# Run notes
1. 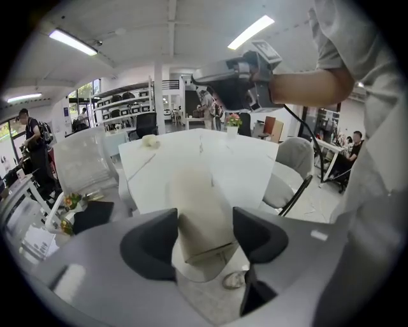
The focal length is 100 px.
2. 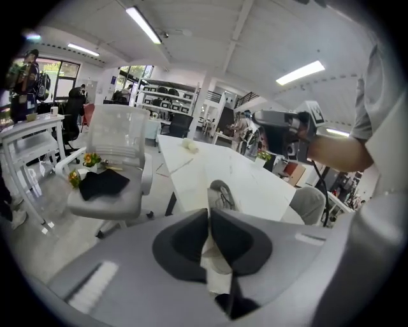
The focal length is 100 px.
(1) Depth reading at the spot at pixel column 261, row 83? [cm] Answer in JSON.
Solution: {"result_cm": 239.0}
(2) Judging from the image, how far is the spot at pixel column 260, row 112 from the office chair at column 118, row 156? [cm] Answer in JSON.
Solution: {"result_cm": 86.5}
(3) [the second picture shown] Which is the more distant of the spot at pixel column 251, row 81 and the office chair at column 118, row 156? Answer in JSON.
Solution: {"result": "spot at pixel column 251, row 81"}
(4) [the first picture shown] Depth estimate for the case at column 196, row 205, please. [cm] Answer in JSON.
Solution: {"result_cm": 15.1}
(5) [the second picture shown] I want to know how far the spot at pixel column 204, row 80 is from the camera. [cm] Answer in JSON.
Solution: {"result_cm": 265.9}
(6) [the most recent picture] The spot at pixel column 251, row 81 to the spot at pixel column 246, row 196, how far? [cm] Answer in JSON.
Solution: {"result_cm": 395.1}
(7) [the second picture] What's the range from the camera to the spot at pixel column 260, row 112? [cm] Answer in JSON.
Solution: {"result_cm": 17.7}
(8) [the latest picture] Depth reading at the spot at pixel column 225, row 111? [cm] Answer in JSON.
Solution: {"result_cm": 686.2}
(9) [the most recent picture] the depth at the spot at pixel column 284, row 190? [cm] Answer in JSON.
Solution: {"result_cm": 39.9}
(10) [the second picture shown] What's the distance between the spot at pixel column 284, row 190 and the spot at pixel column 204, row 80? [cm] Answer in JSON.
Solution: {"result_cm": 369.4}
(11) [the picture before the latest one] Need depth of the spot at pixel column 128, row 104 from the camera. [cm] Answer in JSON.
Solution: {"result_cm": 216.0}
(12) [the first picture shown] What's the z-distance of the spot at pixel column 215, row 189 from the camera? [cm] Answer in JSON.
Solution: {"result_cm": 18.7}
